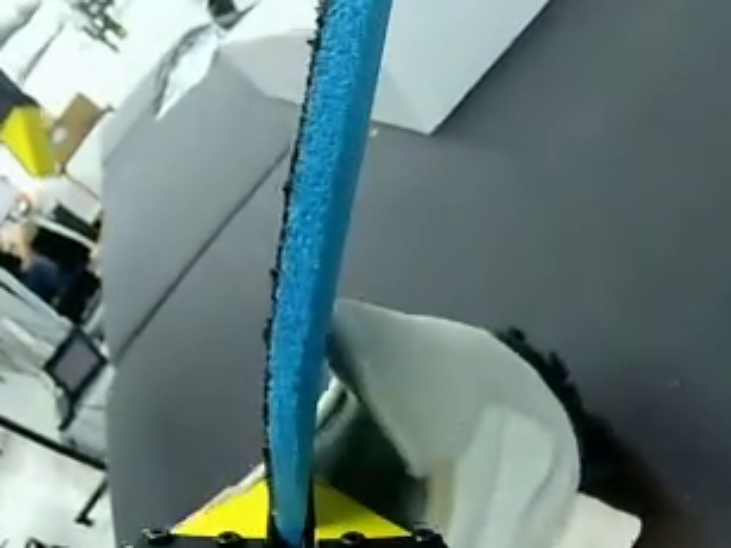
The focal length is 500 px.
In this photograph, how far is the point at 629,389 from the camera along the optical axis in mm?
175

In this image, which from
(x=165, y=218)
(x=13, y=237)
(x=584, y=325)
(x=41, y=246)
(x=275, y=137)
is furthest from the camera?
(x=41, y=246)

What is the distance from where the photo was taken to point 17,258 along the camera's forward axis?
322.8 centimetres

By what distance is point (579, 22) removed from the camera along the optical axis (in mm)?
319

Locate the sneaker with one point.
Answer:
(482,461)

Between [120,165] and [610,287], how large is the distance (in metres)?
1.267

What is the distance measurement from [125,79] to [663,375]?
4486 millimetres

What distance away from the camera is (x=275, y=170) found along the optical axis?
1.624 feet

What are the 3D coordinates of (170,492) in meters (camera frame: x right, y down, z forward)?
(-0.136, 0.155, 0.315)

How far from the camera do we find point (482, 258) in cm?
26.3

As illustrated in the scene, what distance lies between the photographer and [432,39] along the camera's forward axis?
32.5 centimetres

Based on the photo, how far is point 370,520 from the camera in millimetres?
91

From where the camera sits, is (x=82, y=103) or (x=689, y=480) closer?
(x=689, y=480)

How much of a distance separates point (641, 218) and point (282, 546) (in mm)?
207

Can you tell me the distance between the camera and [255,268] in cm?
41.0

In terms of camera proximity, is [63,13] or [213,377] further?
[63,13]

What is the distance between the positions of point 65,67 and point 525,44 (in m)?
4.271

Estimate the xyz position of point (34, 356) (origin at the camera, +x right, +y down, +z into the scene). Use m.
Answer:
(-1.452, 0.352, 1.864)
